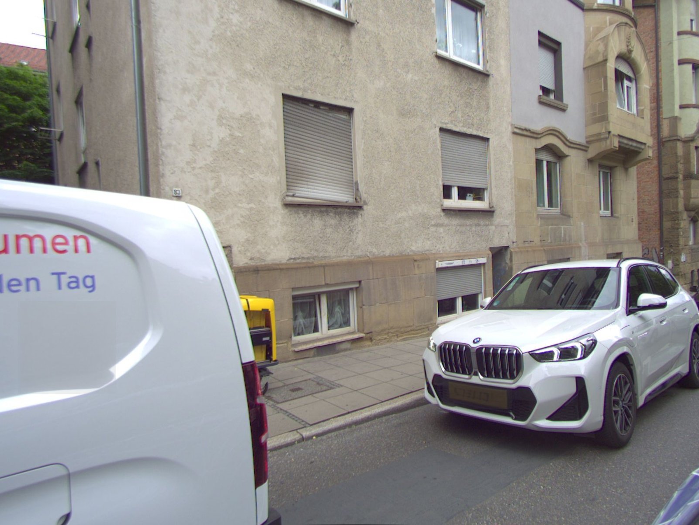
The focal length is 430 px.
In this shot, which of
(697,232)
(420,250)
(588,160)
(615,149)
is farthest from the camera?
(697,232)

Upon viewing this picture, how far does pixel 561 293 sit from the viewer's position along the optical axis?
6.61 metres

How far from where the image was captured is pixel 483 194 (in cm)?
1069

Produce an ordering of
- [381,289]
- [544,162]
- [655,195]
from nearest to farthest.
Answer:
[381,289] → [544,162] → [655,195]

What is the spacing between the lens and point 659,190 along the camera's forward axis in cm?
2013

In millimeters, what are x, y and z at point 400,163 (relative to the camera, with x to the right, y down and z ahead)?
(1031, -1868, 8493)

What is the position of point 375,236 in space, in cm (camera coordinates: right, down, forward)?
(53, -48, 810)

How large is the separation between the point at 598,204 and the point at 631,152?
3.18 meters

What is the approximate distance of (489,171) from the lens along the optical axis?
10.5 m

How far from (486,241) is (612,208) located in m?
8.39

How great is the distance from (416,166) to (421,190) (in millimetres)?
468

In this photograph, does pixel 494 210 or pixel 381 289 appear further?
pixel 494 210

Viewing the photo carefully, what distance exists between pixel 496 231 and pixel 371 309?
4428 mm

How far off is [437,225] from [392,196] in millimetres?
1404

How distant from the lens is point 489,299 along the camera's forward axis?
5.57 m

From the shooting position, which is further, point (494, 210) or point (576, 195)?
point (576, 195)

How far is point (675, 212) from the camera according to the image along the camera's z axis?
19609 mm

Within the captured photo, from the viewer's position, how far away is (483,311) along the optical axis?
4886mm

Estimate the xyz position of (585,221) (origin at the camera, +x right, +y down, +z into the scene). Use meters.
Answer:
(7.50, -1.23, 13.53)

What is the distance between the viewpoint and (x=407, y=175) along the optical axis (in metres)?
8.59

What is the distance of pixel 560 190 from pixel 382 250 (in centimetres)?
789

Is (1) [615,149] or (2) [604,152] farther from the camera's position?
(1) [615,149]

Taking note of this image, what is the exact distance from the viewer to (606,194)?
15.1m
